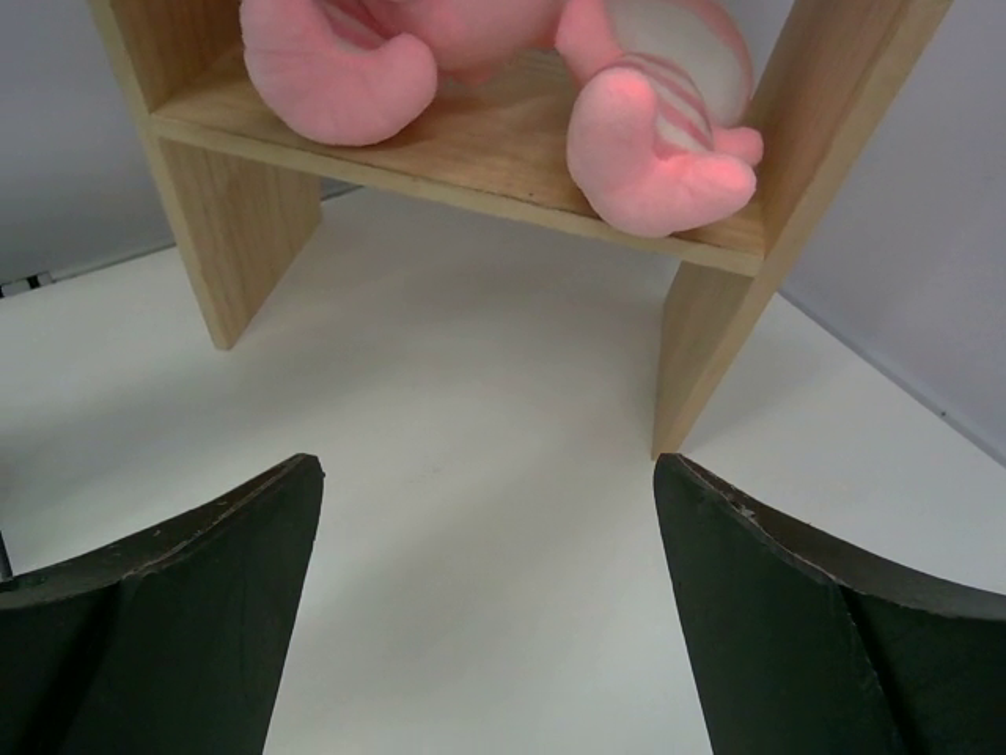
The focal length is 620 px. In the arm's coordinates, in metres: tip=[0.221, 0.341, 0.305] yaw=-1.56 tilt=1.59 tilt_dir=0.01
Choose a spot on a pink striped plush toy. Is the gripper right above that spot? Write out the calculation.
Pink striped plush toy: pixel (662, 161)
Going straight down, the gripper lands at: (434, 735)
Offset right in the picture ~ 0.086 m
Offset up in the picture ~ 0.196 m
Picture right, in the arm's axes = (cos(yaw), sin(yaw)) = (cos(-1.56), sin(-1.56)) = (0.011, -1.000)
Picture up, in the arm's axes = (-sin(yaw), cos(yaw)) = (1.000, 0.011)
Move = offset right * picture right + offset up * picture up = 0.086 * (0.011, -1.000) + 0.196 * (1.000, 0.011) = (0.197, -0.084) m
Goal = tip + move = (0.221, 0.341) + (0.197, -0.084) = (0.418, 0.257) m
Length of the move = sqrt(0.197**2 + (-0.084)**2) = 0.214 m
Lined up (within 0.02 m)? 0.214 >= 0.02, so no
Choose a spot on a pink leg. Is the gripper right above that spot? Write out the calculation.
Pink leg: pixel (343, 82)
Going straight down, the gripper lands at: (434, 735)
Offset right in the picture ~ -0.078 m
Offset up in the picture ~ 0.255 m
Picture right, in the arm's axes = (cos(yaw), sin(yaw)) = (cos(-1.56), sin(-1.56)) = (0.011, -1.000)
Picture up, in the arm's axes = (-sin(yaw), cos(yaw)) = (1.000, 0.011)
Move = offset right * picture right + offset up * picture up = -0.078 * (0.011, -1.000) + 0.255 * (1.000, 0.011) = (0.254, 0.081) m
Goal = tip + move = (0.221, 0.341) + (0.254, 0.081) = (0.475, 0.422) m
Length of the move = sqrt(0.254**2 + 0.081**2) = 0.267 m
Lined up (within 0.02 m)? 0.267 >= 0.02, so no
